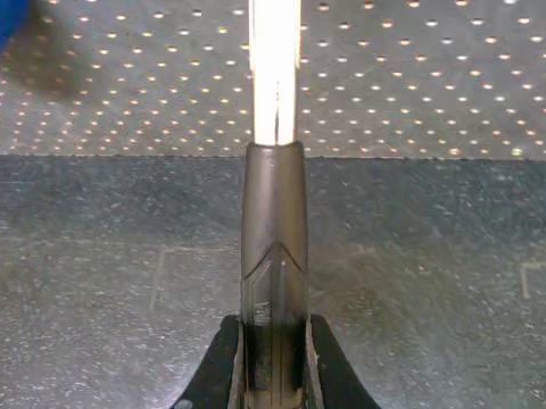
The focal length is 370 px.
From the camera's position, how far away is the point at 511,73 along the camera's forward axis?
0.249 m

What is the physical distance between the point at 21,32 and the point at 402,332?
354 millimetres

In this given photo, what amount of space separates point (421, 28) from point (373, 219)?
15.6 cm

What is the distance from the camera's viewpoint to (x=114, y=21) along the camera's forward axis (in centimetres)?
24.4

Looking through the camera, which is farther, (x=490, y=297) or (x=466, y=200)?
(x=466, y=200)

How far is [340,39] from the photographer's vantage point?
23.8 centimetres

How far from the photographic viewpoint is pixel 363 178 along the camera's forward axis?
1.124 feet

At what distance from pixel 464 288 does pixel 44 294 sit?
1.193 feet

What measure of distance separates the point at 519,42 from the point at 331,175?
6.69 inches

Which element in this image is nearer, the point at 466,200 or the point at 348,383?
the point at 348,383

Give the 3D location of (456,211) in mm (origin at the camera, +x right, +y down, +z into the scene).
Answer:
(158, 6, 319)

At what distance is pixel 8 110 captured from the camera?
34.0 cm

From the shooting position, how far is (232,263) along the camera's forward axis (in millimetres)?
326

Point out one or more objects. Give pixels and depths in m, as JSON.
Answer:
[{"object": "hammer", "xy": [274, 227], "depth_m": 0.083}]

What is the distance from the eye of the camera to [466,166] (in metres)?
0.334

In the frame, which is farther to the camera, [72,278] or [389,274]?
[72,278]

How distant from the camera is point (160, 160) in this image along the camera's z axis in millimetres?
380

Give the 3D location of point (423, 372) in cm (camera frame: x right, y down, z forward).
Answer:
(11.2, 12.5, 27.5)
